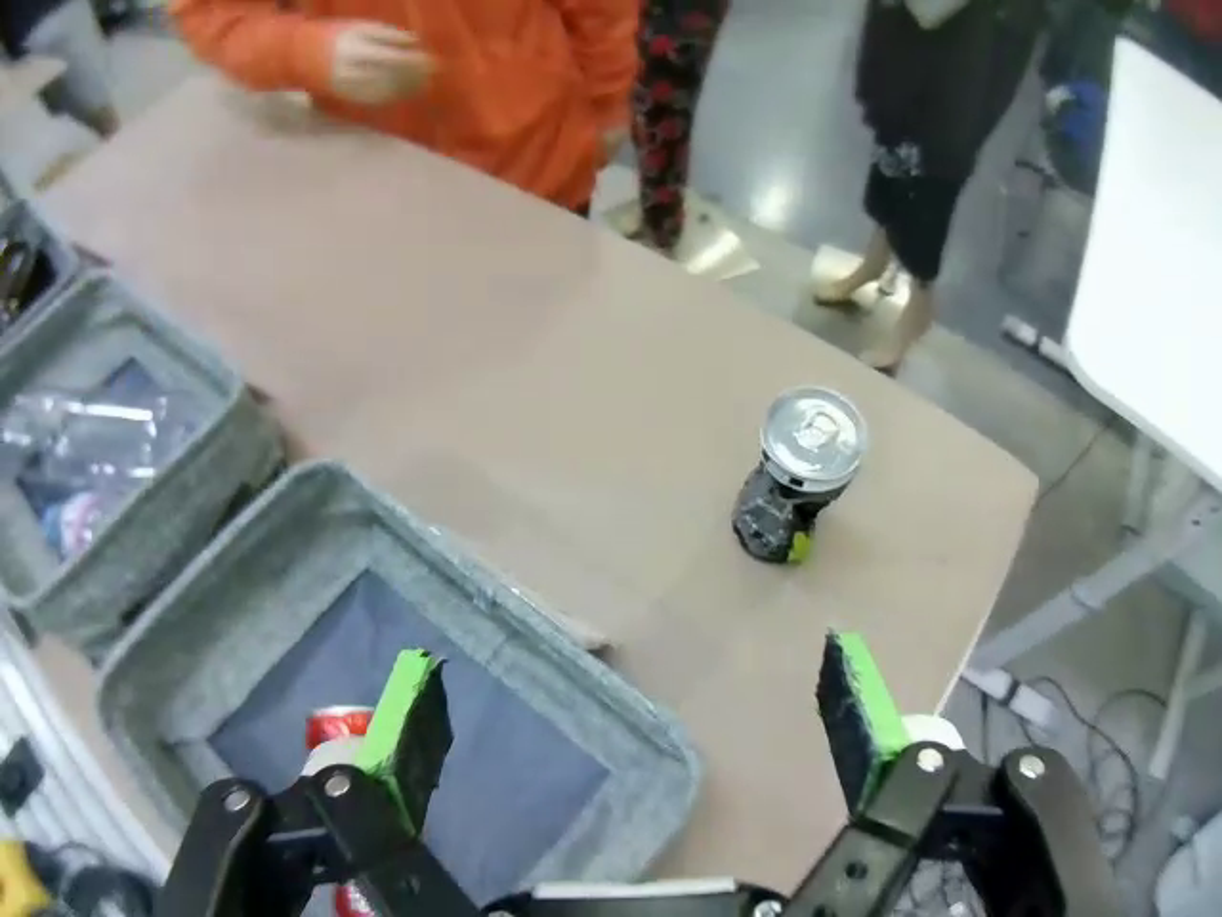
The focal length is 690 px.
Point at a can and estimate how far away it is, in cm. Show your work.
Pixel: (812, 434)
Edges: (760, 459), (841, 493)
Apparent size = √((841 − 760)² + (493 − 459)²) = 88 px
True size ≈ 4.4 cm
Depth = focal length × true size ÷ apparent size = 690 × 4.4 ÷ 88 = 34.5 cm
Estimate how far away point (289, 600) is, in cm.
40.8
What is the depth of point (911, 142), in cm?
118.5
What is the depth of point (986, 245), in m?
1.88
